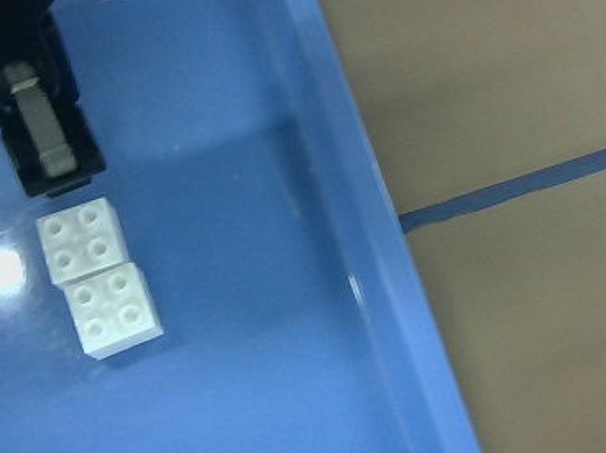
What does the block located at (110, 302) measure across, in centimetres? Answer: 3.3
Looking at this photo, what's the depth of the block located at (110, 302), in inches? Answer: 13.1
